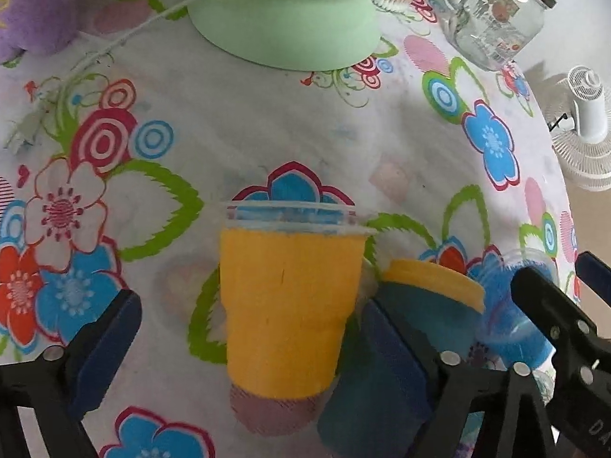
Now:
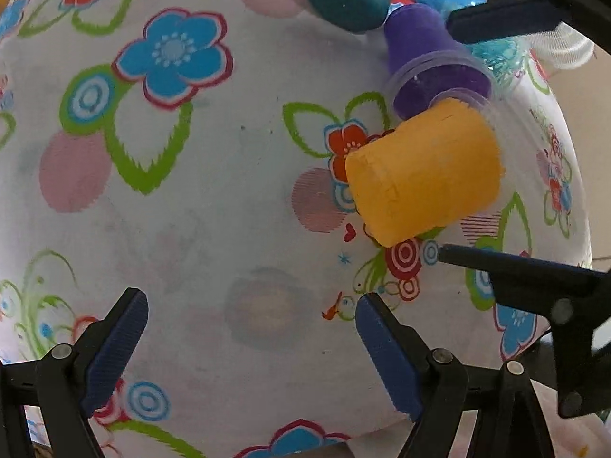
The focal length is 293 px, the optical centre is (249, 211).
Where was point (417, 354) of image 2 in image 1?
on the gripper
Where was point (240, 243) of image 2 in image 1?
out of view
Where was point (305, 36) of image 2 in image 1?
[306, 452]
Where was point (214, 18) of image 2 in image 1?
[197, 435]
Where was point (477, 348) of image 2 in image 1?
out of view
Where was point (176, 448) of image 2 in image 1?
out of view
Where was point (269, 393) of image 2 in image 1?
out of view
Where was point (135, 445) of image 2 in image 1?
out of view
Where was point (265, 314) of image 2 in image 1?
out of view
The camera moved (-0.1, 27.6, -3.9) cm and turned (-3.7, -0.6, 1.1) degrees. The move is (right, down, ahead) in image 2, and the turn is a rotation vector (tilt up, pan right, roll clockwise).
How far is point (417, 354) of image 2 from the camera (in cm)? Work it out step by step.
In image 1: it moves with the camera, so can't triangulate
Depth ~ 7.0 cm
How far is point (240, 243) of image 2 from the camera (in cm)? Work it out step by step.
In image 1: out of view, so can't triangulate
Depth ~ 16.1 cm
